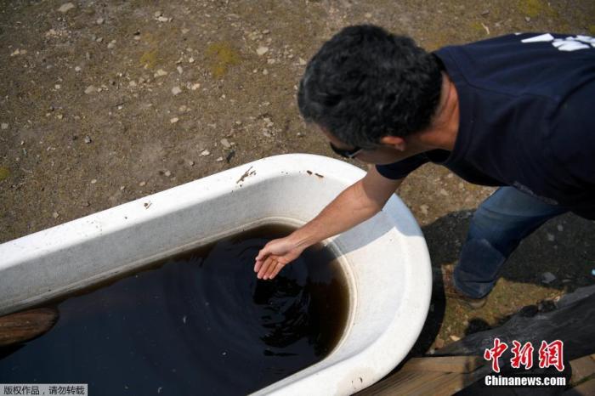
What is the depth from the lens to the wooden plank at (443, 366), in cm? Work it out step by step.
Opposite edges: (403, 364), (483, 364)
Physical size parallel to the image plane ≈ 25.0 cm
Apparent size = 483 − 403 = 80 px
Focal length ≈ 500 px
Depth = focal length × physical size / apparent size = 500 × 25.0 / 80 = 156.2 cm
